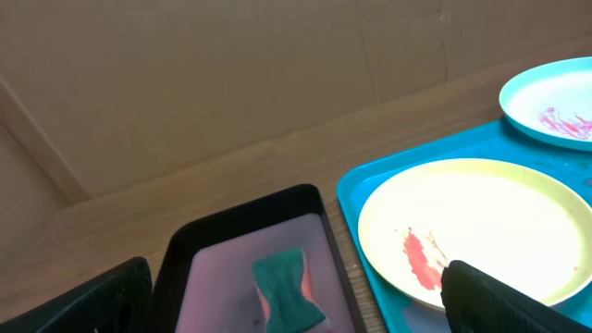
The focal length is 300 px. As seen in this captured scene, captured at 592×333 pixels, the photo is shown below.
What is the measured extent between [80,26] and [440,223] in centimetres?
62.8

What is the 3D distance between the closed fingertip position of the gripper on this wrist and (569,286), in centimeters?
23.2

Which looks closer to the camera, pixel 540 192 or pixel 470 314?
pixel 470 314

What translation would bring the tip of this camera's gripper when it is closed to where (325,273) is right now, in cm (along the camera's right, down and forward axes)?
(2.8, 6.9, 19.8)

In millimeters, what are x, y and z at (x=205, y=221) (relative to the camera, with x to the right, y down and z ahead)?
(-113, 66, 370)

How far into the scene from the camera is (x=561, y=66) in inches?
15.91

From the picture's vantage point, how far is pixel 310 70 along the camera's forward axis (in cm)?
56.5

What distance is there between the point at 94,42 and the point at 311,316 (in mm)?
574

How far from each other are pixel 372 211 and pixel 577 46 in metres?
0.532

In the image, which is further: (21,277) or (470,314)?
(21,277)

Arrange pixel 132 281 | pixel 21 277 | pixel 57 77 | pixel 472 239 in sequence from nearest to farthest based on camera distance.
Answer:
pixel 132 281
pixel 472 239
pixel 21 277
pixel 57 77

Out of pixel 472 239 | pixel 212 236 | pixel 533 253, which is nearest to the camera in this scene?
pixel 533 253

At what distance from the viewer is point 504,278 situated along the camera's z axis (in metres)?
0.233

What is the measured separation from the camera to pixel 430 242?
0.283m

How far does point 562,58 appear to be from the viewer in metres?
0.508

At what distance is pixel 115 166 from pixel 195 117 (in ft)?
0.699

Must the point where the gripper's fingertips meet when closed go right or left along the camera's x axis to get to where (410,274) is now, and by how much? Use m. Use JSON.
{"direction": "right", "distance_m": 0.100}

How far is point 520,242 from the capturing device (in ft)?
0.833

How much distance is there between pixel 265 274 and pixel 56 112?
0.564m

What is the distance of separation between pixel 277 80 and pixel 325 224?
0.333m

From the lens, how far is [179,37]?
0.525 m

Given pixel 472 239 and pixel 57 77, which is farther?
pixel 57 77

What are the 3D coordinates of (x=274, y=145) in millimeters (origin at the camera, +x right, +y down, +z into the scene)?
(-45, -43, 590)

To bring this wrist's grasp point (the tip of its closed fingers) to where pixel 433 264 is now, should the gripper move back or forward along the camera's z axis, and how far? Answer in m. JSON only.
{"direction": "forward", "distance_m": 0.168}

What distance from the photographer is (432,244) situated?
280 millimetres

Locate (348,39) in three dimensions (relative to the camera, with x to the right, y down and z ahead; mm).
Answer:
(92, -232, 542)

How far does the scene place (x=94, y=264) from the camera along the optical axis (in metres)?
0.445
